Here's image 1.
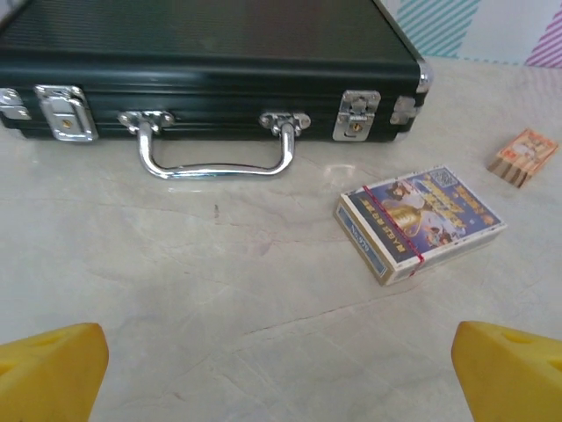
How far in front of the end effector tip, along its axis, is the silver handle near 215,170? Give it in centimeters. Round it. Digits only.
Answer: 15
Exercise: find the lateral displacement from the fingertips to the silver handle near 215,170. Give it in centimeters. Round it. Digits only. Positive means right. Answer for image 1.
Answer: -4
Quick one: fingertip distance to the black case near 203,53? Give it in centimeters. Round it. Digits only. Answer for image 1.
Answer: 19
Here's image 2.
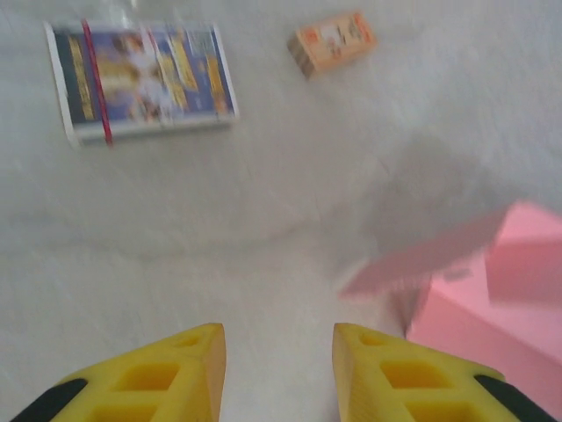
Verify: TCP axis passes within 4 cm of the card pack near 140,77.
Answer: nope
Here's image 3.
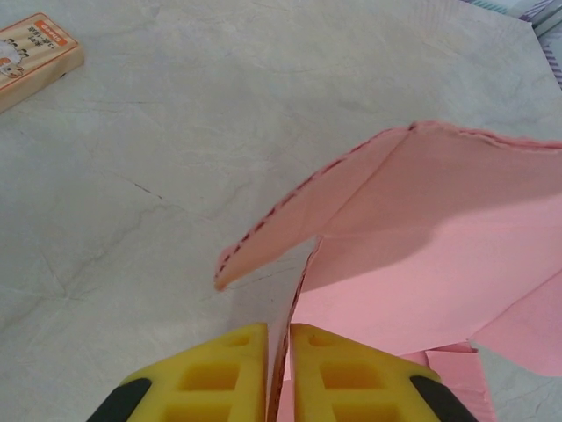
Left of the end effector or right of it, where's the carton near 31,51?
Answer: left
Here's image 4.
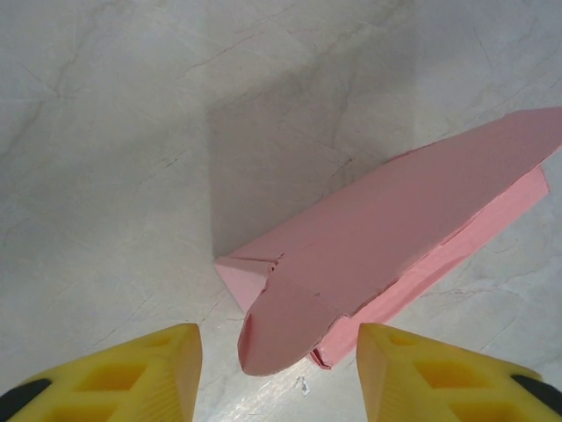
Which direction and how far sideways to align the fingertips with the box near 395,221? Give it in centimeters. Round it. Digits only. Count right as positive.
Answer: +4
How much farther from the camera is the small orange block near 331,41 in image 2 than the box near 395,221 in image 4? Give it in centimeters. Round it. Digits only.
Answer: 11
